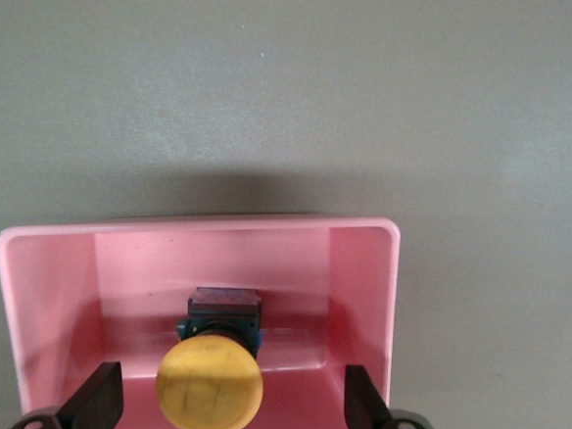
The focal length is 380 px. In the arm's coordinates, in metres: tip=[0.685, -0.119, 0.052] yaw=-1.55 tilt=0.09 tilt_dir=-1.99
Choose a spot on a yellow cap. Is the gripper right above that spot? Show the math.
Yellow cap: pixel (211, 387)
Spot straight below the gripper: (237, 374)
Offset right in the image ≈ -0.010 m
Offset up in the image ≈ 0.011 m (measured parallel to the ground, though from here the point appears below the landing spot)
Image right, in the arm's axes = (cos(yaw), sin(yaw)) = (cos(-1.55), sin(-1.55)) = (0.021, -1.000)
Image up, in the arm's axes = (-sin(yaw), cos(yaw)) = (1.000, 0.021)
Move = offset right × image right + offset up × image up = -0.010 × (0.021, -1.000) + 0.011 × (1.000, 0.021) = (0.011, 0.010) m
New position = tip + move = (0.685, -0.119) + (0.011, 0.010) = (0.696, -0.109) m
Length of the move = √(0.011² + 0.010²) = 0.015 m
Lined up (within 0.02 m)? 0.015 < 0.02, so yes
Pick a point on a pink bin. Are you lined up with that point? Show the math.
Pink bin: pixel (97, 293)
Spot straight below the gripper: (237, 374)
Offset right in the image ≈ -0.073 m
Offset up in the image ≈ 0.024 m
Image right, in the arm's axes = (cos(yaw), sin(yaw)) = (cos(-1.55), sin(-1.55)) = (0.021, -1.000)
Image up, in the arm's axes = (-sin(yaw), cos(yaw)) = (1.000, 0.021)
Move = offset right × image right + offset up × image up = -0.073 × (0.021, -1.000) + 0.024 × (1.000, 0.021) = (0.022, 0.074) m
New position = tip + move = (0.685, -0.119) + (0.022, 0.074) = (0.707, -0.045) m
Length of the move = √(0.022² + 0.074²) = 0.077 m
Lined up (within 0.02 m)? 0.077 ≥ 0.02, so no
